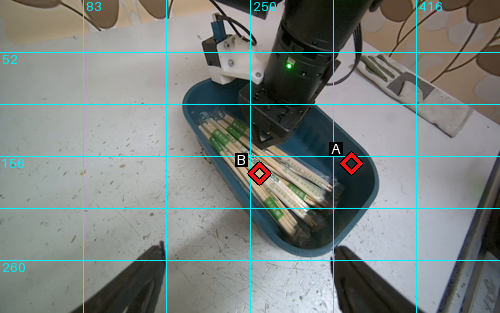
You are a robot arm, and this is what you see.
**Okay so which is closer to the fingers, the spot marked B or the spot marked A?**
the spot marked B

